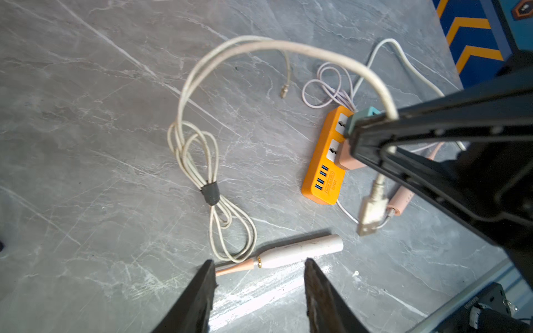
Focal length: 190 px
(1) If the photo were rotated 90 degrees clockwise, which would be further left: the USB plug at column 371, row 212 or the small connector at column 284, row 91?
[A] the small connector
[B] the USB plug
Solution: B
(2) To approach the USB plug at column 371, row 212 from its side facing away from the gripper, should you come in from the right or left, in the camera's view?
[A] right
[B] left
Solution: A
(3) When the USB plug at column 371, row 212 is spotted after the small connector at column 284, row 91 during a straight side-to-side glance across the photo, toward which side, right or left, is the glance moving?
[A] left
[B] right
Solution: B
